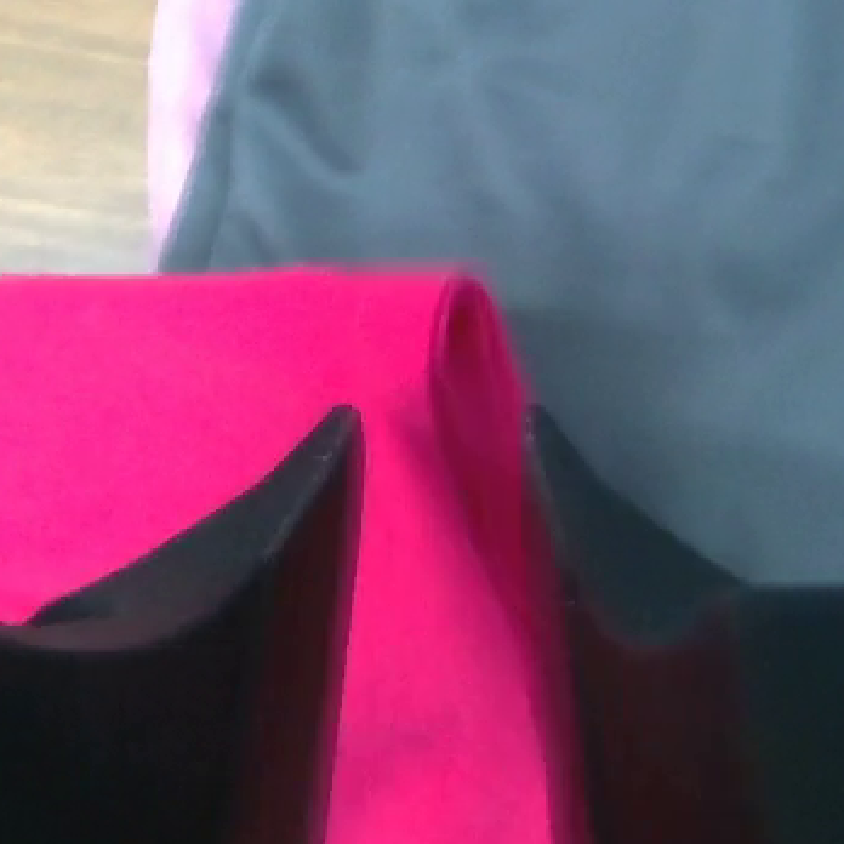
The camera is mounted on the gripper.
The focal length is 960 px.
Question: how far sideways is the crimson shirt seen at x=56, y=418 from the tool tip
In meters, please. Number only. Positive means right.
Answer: -0.094

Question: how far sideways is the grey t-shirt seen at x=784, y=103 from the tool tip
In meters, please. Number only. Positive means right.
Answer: 0.073

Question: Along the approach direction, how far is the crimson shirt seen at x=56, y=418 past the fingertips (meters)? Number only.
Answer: 0.045

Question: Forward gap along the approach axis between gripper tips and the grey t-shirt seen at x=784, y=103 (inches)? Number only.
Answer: 3.2

